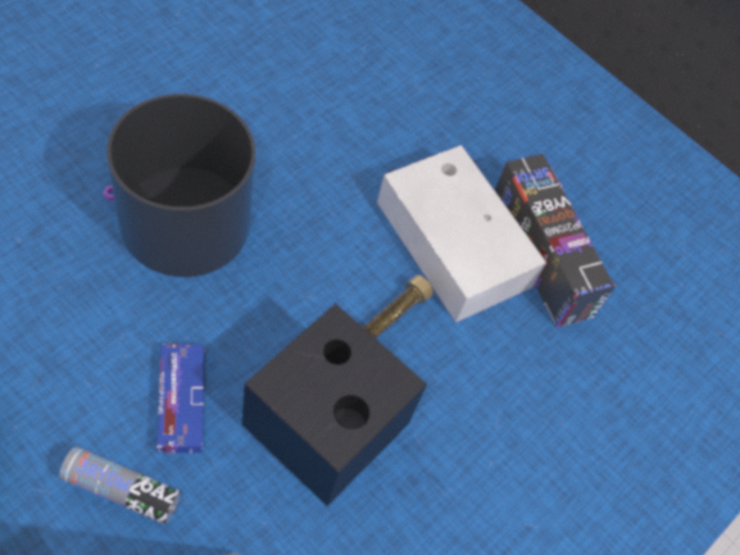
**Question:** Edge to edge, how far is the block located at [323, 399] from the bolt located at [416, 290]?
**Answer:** 10mm.

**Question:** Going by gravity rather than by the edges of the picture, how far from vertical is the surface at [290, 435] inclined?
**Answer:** 1 deg.

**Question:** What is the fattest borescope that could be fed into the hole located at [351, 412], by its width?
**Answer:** 22mm.

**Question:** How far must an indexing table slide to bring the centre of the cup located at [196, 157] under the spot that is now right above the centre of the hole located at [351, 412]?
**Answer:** 202mm.

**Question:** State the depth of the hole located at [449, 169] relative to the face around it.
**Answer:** 13mm.

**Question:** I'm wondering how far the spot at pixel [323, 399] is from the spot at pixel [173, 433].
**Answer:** 103mm.

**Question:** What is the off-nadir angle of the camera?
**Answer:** 32 deg.

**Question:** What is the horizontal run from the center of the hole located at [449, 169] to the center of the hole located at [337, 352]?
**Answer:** 188mm.

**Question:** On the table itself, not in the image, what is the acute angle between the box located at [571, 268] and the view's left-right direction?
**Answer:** 70 deg.

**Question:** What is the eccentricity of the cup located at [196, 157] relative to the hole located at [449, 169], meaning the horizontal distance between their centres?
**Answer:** 191mm.

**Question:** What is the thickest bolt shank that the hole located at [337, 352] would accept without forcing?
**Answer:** 18mm.

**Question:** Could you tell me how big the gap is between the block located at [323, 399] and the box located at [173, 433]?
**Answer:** 25mm.

